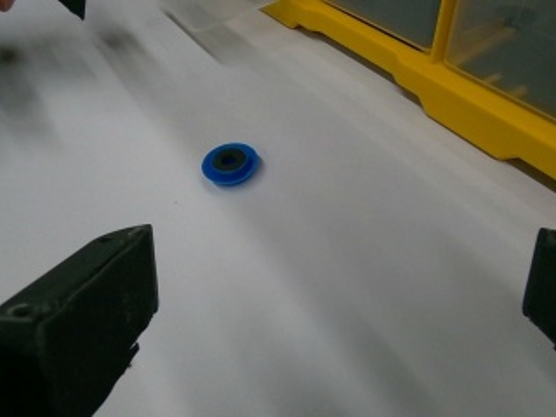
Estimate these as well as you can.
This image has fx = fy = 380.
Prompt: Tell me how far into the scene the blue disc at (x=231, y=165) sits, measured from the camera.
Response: approx. 0.197 m

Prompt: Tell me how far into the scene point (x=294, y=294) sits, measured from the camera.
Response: approx. 0.155 m

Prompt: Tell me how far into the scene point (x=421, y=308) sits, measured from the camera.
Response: approx. 0.145 m

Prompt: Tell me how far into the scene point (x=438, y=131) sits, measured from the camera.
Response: approx. 0.206 m

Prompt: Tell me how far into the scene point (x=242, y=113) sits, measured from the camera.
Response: approx. 0.236 m

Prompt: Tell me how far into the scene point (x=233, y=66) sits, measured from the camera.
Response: approx. 0.273 m

